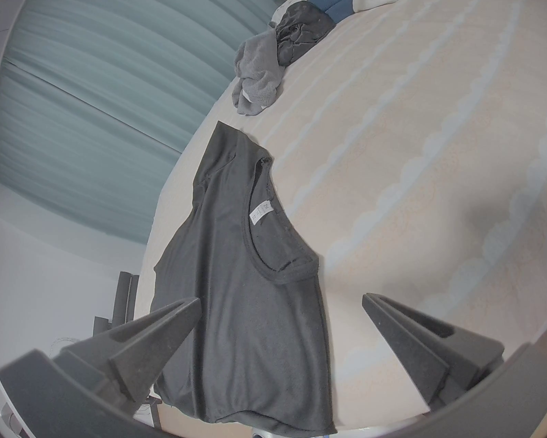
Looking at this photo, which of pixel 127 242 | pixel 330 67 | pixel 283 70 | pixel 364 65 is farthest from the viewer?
pixel 127 242

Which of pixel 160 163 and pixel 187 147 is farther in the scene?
pixel 160 163

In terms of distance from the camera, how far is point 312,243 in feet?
0.518

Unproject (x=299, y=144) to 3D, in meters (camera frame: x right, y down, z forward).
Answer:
(0.034, -0.095, 0.217)

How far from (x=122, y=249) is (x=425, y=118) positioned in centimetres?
295.5

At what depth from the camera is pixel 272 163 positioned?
246 mm

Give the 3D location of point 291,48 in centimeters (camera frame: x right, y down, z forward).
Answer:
(4.1, -40.7, 31.9)

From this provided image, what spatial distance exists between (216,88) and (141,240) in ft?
7.204

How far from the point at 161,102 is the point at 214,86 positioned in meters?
0.458

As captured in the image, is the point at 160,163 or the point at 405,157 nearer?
the point at 405,157

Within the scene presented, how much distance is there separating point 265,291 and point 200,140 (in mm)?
842

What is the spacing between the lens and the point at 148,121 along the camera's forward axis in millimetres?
1196

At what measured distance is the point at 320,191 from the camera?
17.0 cm

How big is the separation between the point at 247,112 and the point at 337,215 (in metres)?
0.346

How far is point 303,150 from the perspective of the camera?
206mm

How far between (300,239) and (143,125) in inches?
68.96

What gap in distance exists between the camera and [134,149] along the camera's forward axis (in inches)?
51.95

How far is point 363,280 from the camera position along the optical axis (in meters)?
0.115

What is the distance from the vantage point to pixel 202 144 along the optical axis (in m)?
0.710

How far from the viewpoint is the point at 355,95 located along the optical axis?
0.171 meters

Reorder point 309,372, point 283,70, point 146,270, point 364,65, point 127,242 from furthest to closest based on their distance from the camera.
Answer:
point 127,242 → point 146,270 → point 283,70 → point 364,65 → point 309,372

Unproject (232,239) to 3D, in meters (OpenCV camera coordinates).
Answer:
(-0.060, 0.030, 0.254)

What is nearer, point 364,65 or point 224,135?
point 364,65
